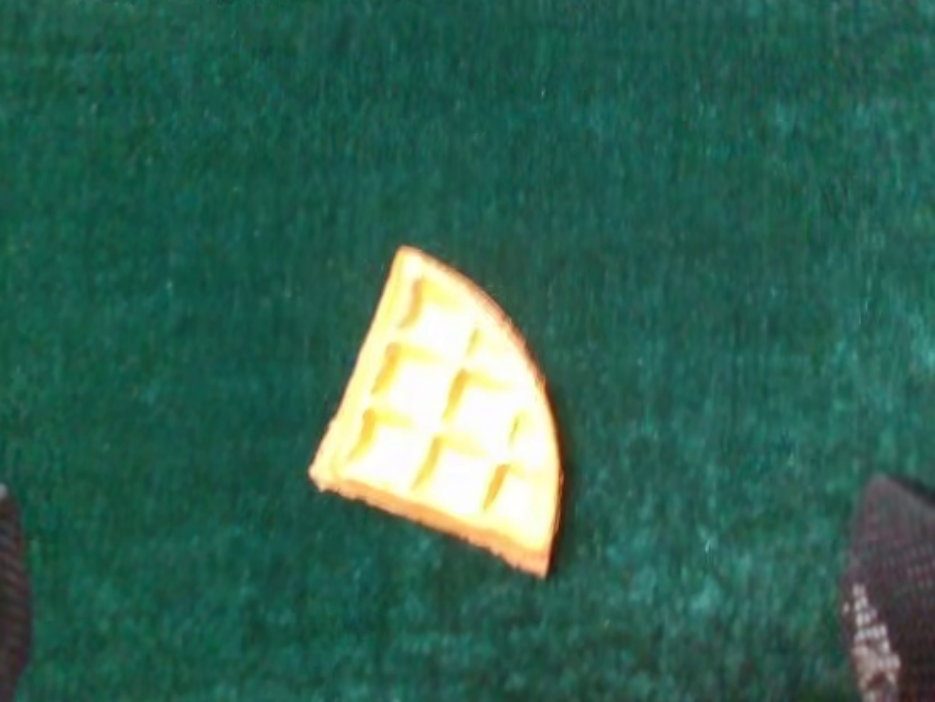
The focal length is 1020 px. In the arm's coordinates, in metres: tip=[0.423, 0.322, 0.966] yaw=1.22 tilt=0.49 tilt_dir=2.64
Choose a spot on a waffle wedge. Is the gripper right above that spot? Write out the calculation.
Waffle wedge: pixel (446, 417)
Where the gripper would land: (363, 447)
Gap right in the image ≈ 0.026 m
Gap up in the image ≈ 0.010 m
Image right, in the arm's axes = (cos(yaw), sin(yaw)) = (cos(1.22), sin(1.22)) = (0.344, 0.939)
Image up, in the arm's axes = (-sin(yaw), cos(yaw)) = (-0.939, 0.344)
Move = gap right × image right + gap up × image up = 0.026 × (0.344, 0.939) + 0.010 × (-0.939, 0.344) = (0.000, 0.028) m
Goal = tip + move = (0.423, 0.322) + (0.000, 0.028) = (0.423, 0.350) m
Length of the move = √(0.000² + 0.028²) = 0.028 m
Lined up (within 0.02 m)? 0.028 ≥ 0.02, so no
